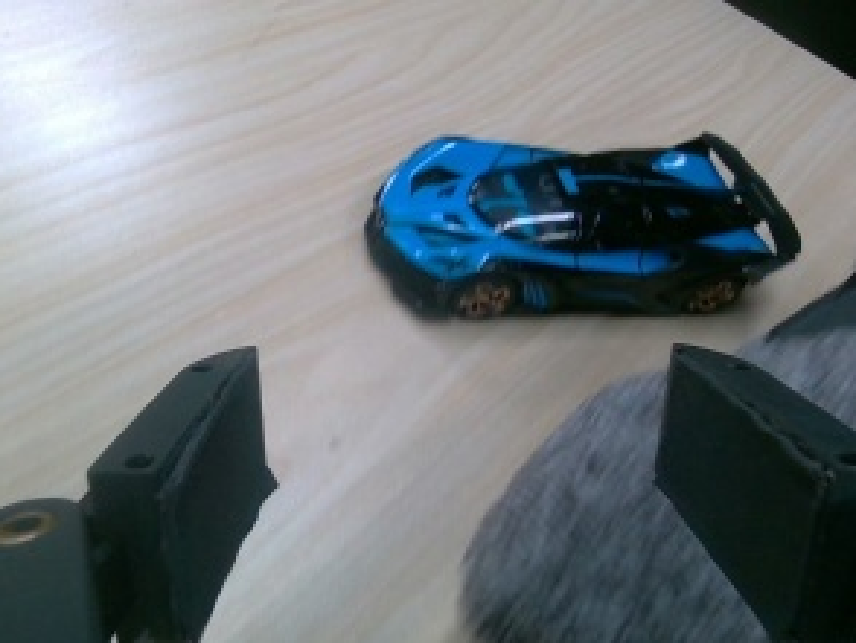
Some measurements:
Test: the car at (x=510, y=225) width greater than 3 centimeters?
yes
